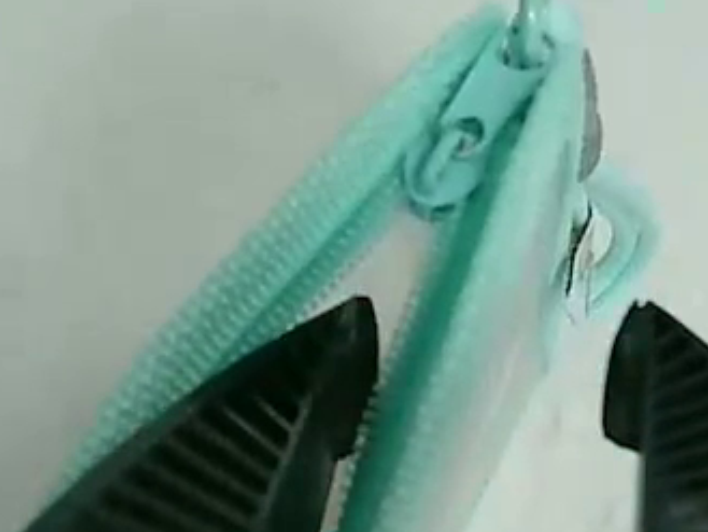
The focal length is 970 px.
The spot at (633, 380) or the spot at (347, 26), which one's closer? -> spot at (633, 380)
Which one is closer to the lens, the spot at (132, 483) or the spot at (97, 205), in this image? -> spot at (132, 483)
Check whether the distance from the camera to the spot at (620, 272) exceeds 0.5 meters. -> no
The spot at (620, 272) is how far from the spot at (528, 438) (metres)? -> 0.060
